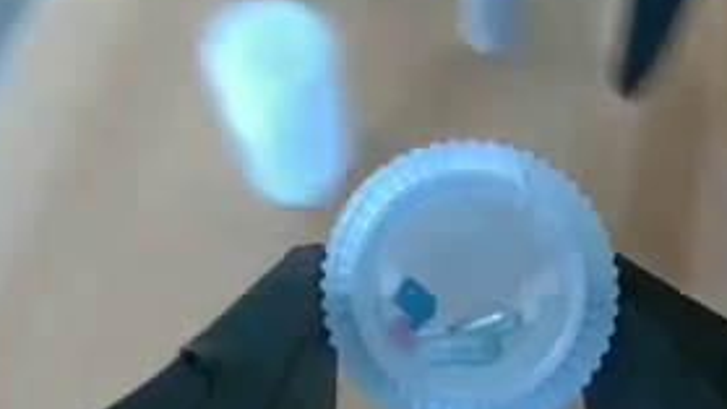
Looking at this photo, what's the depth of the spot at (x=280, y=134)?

22 cm.

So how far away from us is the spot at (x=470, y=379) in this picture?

10 cm.

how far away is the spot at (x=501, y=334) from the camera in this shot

10 cm.

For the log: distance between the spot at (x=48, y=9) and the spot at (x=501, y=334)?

25 cm.

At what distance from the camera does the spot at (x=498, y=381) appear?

10 cm.

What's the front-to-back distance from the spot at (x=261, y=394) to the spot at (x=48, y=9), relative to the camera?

23 cm.

